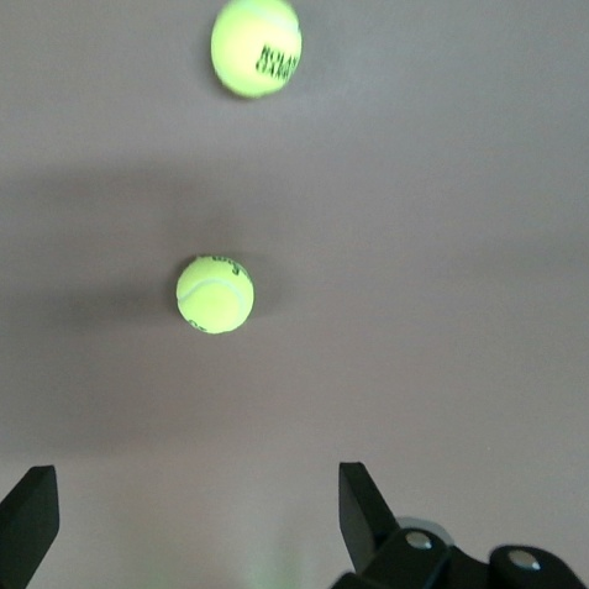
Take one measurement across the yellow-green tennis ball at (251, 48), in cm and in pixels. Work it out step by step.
Real span ≈ 6.4 cm
Endpoints: (211, 48), (300, 48)
Span in the image = 300 - 211 = 89 px
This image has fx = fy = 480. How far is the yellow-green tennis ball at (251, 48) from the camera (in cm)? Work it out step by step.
Depth = focal length * real span / span in the image = 480 * 6.4 / 89 = 34.5 cm
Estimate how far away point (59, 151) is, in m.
0.40
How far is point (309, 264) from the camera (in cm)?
44.7
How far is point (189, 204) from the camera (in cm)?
42.4
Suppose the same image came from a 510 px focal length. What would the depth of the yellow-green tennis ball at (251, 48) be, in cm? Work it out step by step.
Depth = focal length * real span / span in the image = 510 * 6.4 / 89 = 36.7 cm
